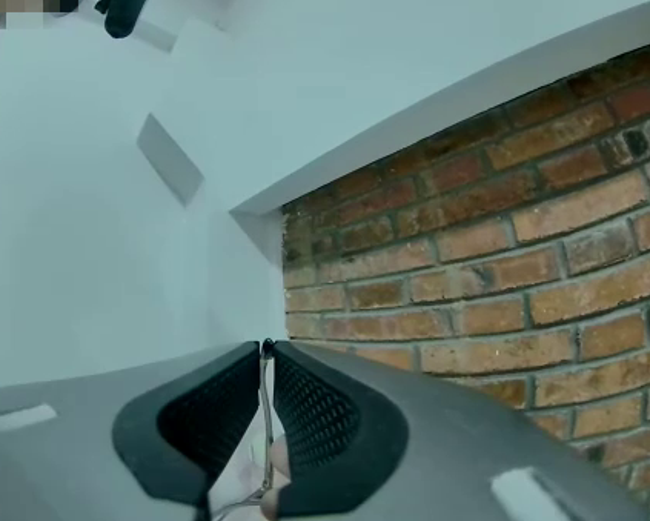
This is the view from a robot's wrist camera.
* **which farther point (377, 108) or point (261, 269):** Point (261, 269)
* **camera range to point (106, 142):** 36.6 cm
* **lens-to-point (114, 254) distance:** 37.3 cm
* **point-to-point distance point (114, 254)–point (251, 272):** 32.0 cm
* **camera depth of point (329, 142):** 33.9 cm
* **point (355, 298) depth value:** 47.1 cm
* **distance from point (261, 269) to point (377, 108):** 42.8 cm
